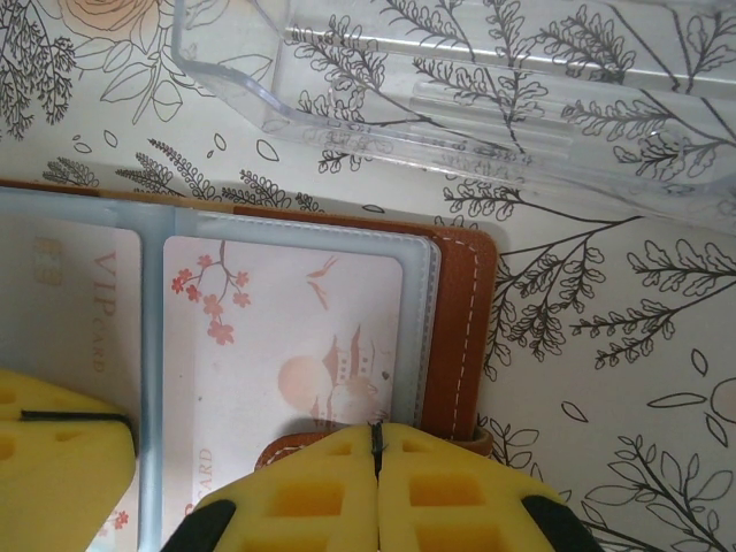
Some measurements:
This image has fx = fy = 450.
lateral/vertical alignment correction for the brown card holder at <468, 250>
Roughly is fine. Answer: 18 mm right, then 39 mm up
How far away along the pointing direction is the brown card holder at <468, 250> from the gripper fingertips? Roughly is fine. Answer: 12 mm
